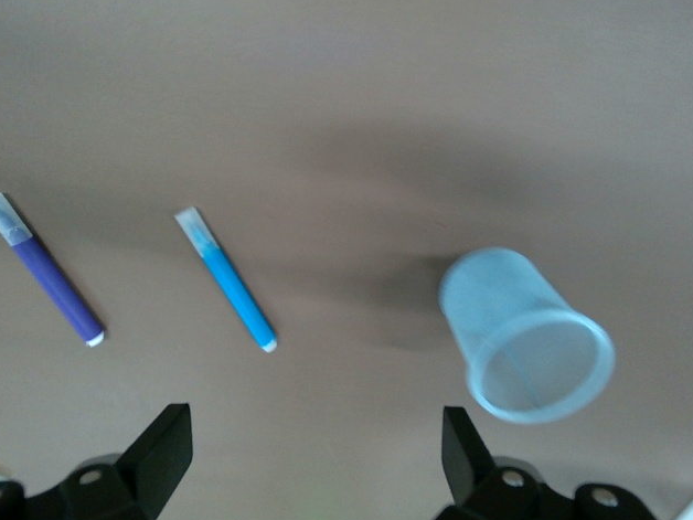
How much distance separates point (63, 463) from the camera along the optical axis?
1.348 feet

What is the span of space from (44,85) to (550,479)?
0.57 metres

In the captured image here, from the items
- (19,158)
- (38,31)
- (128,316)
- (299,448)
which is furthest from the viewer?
(299,448)

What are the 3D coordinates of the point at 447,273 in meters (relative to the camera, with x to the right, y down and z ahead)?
(0.079, 0.010, 0.334)

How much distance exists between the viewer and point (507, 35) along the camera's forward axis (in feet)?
0.85

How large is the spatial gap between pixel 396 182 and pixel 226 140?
11.8 cm

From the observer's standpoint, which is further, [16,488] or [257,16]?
[257,16]

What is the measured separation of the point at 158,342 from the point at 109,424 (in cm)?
11.1

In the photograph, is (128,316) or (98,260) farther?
(128,316)

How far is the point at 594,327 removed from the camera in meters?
0.27

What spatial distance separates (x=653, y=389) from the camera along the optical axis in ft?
1.32

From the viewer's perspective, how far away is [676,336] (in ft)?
1.23

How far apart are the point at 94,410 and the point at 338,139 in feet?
1.06

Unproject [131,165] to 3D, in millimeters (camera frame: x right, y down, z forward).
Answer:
(-144, -64, 286)

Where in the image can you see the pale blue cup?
(526, 336)

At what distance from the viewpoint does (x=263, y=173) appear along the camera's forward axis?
293 mm

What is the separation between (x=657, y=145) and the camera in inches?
11.58

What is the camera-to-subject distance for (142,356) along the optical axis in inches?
14.06
